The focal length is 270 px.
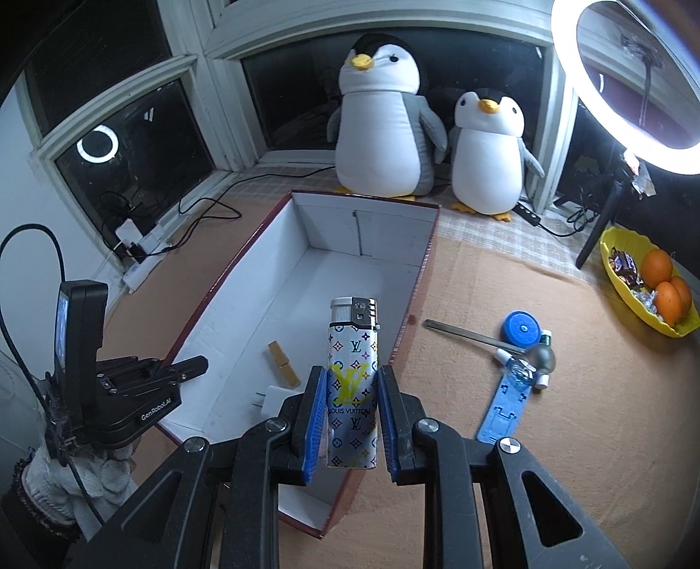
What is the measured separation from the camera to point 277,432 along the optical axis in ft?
0.240

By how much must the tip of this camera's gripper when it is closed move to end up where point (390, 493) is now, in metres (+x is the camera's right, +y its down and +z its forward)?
(0.035, 0.139, 0.075)

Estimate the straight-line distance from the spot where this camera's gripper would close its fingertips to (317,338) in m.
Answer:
0.184

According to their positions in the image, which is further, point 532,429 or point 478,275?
point 478,275

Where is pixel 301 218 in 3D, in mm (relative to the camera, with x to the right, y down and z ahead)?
(-68, -118, 354)

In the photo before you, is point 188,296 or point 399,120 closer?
point 399,120

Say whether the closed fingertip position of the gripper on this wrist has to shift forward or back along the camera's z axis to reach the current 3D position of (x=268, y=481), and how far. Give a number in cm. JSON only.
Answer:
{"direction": "back", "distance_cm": 7.5}

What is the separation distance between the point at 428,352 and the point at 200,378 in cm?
24.8

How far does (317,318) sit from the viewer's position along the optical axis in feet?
1.064

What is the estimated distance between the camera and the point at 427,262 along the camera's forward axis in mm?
233

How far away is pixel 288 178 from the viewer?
1.823 feet

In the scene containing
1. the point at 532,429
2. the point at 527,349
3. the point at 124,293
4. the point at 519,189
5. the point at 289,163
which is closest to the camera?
the point at 532,429

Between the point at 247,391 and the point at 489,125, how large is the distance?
1.542ft

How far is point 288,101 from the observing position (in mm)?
490

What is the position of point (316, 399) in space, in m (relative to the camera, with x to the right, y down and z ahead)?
(-0.013, 0.034, 0.092)

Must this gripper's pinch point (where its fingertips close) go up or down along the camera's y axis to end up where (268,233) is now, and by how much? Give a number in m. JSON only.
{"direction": "up", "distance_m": 0.119}

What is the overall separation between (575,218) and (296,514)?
58.6cm

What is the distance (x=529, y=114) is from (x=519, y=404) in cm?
45.4

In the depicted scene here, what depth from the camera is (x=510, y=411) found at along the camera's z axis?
0.733 ft

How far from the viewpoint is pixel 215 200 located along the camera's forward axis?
0.550m

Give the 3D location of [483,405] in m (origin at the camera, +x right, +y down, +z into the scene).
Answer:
(0.135, 0.103, 0.238)

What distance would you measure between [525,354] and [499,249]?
179mm

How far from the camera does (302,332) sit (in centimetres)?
31.5

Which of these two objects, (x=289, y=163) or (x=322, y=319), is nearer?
(x=322, y=319)

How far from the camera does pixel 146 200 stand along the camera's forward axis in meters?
0.462

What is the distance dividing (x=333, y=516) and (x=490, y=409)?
18.3cm

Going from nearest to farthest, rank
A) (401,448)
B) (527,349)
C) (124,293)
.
(401,448)
(527,349)
(124,293)
